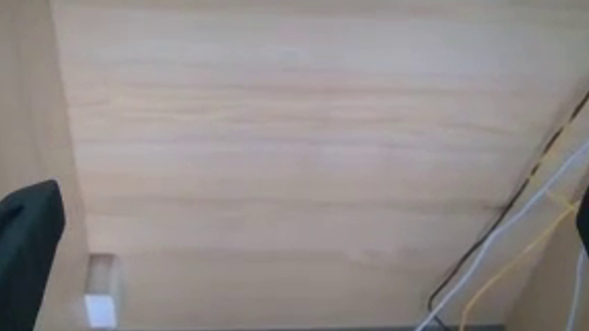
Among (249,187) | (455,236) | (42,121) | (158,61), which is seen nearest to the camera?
(42,121)

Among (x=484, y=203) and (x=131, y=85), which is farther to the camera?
(x=484, y=203)

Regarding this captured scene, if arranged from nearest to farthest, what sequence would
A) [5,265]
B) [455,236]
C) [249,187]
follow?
[5,265] < [249,187] < [455,236]

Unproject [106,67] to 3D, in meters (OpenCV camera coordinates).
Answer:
(-0.204, -0.104, 0.742)

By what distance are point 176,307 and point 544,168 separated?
0.58 m

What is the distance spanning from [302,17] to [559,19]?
29.0 centimetres

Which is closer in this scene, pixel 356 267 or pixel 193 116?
pixel 193 116

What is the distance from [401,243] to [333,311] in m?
0.19

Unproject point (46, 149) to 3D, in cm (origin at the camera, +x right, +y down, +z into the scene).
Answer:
(-24.7, -1.4, 67.0)

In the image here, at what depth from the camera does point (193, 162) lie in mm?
849

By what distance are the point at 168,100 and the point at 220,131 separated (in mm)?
76

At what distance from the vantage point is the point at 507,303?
3.721 feet

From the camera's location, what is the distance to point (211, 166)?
2.816ft

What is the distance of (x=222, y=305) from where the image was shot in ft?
3.46

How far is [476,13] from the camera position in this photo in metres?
0.76

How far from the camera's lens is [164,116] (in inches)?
31.37

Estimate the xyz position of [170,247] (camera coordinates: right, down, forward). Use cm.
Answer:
(-17.6, 11.9, 95.0)

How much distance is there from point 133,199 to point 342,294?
38.6 centimetres

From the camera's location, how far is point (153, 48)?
735 mm

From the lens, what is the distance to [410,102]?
0.83 m

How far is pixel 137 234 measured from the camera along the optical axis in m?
0.93

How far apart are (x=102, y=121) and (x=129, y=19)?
0.14 metres

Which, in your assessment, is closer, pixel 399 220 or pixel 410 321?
pixel 399 220
